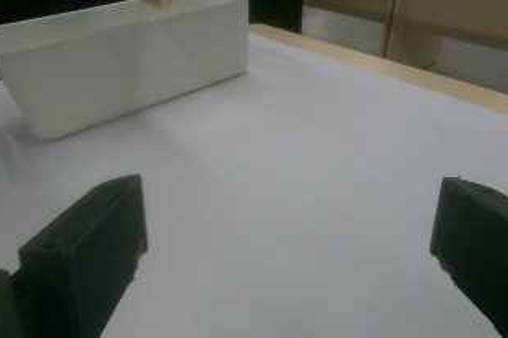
longest side of the white bin @ (x=114, y=51):
0.258 m.
range to the white table @ (x=302, y=176):
0.295 m.
